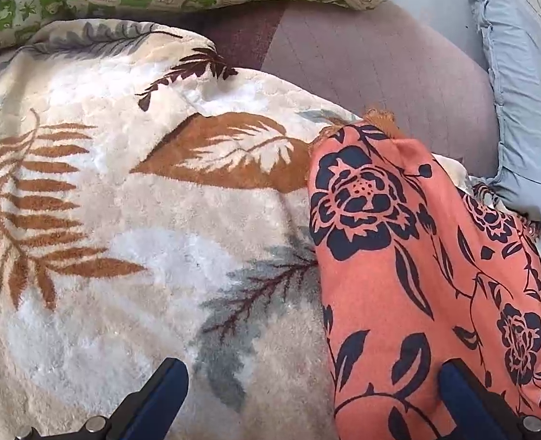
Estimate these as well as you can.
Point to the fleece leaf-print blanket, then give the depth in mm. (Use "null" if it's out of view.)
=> x=85, y=253, 136 mm
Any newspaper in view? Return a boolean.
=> False
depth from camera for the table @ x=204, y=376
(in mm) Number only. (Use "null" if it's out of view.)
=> null
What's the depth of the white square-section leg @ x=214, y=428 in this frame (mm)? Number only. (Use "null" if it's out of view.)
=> null
